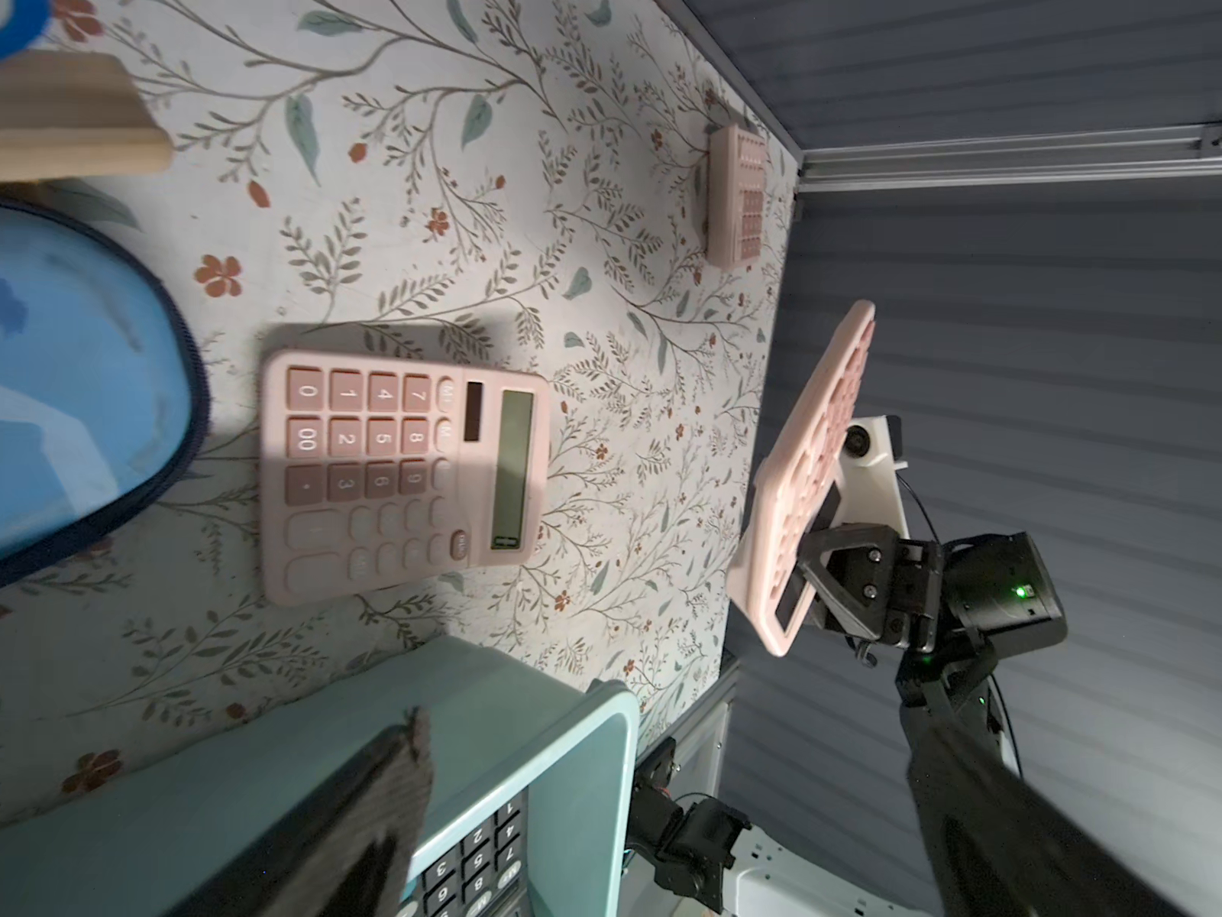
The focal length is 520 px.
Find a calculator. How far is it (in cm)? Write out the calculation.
Position in the image: (402, 475)
Endpoints: (403, 581), (406, 360)
Size in the image = √((406 − 403)² + (581 − 360)²) = 221 px
True size ≈ 11.7 cm
Distance = focal length × true size ÷ size in the image = 520 × 11.7 ÷ 221 = 27.5 cm
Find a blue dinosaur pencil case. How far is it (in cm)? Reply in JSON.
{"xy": [66, 361], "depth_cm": 16.1}
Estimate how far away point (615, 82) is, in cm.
37.6
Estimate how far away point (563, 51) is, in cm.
33.3
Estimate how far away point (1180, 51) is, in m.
0.413
